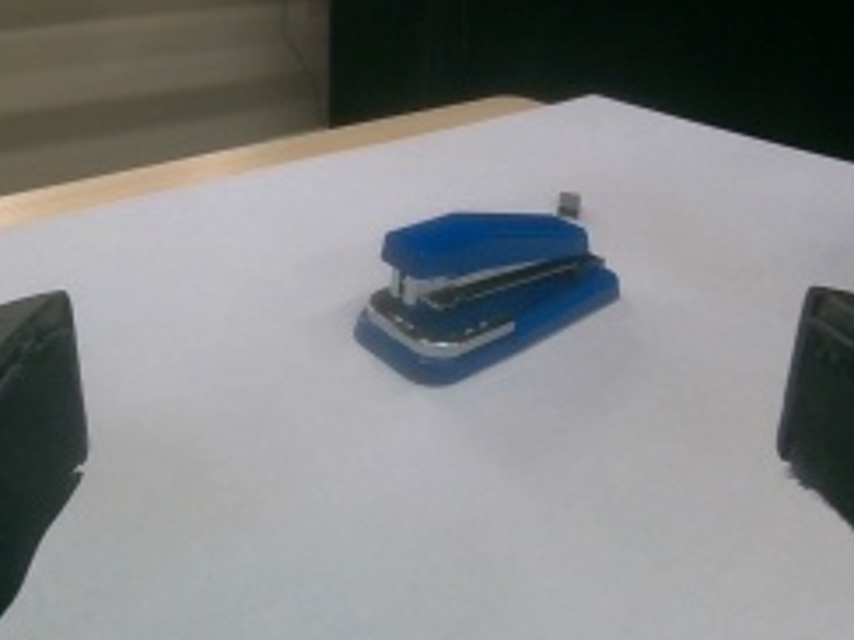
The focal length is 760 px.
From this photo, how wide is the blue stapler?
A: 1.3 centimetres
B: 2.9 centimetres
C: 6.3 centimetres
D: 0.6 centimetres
C
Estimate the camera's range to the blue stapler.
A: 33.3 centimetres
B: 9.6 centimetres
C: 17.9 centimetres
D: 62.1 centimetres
A
